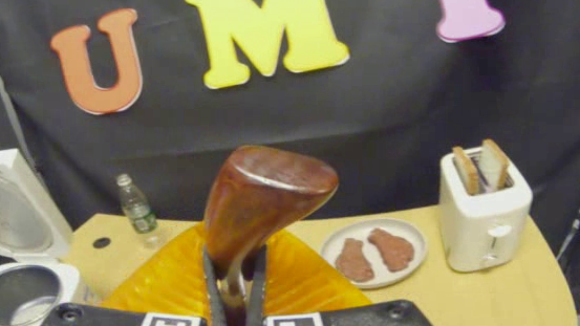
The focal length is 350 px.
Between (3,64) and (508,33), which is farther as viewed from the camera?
(3,64)

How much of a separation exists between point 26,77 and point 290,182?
121.9 cm

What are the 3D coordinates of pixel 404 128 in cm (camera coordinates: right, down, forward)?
(27.3, -8.1, 76.7)

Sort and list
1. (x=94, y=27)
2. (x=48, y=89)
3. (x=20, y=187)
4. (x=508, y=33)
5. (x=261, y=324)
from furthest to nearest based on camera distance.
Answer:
1. (x=48, y=89)
2. (x=94, y=27)
3. (x=508, y=33)
4. (x=20, y=187)
5. (x=261, y=324)

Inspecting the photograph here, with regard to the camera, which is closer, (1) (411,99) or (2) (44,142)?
(1) (411,99)

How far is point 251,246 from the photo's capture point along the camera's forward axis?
10.7 cm

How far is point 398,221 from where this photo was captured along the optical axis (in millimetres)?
672

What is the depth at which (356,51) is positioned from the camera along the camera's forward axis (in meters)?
0.720

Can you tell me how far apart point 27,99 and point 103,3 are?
0.496m

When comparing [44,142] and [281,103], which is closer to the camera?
[281,103]

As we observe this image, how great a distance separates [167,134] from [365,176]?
21.33 inches

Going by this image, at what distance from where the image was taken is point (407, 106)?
74.4 centimetres

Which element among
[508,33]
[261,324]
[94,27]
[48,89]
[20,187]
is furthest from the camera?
[48,89]

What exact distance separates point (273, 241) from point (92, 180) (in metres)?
1.060

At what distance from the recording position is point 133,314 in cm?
7.1

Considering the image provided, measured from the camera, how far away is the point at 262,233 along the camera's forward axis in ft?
0.332

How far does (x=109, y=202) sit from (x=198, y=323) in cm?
110.8

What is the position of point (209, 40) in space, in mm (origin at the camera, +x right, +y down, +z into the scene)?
(-199, -346, 772)

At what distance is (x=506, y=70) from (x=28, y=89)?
4.740 ft

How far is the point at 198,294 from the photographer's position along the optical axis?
0.094 meters

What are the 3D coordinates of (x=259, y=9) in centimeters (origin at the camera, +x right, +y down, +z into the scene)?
(-6.4, -41.1, 72.3)

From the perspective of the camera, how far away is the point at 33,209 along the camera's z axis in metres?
0.402

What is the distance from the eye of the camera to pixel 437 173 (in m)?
0.800
